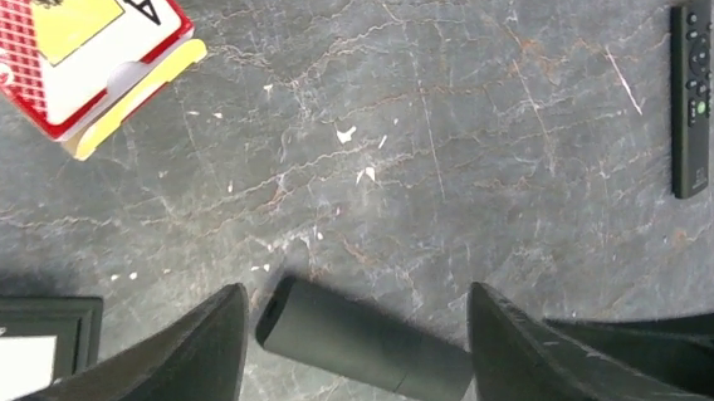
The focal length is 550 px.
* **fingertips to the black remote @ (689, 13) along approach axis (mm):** 283
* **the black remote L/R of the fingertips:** right
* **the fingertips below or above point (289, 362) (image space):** above
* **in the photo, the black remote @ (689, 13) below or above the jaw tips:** above
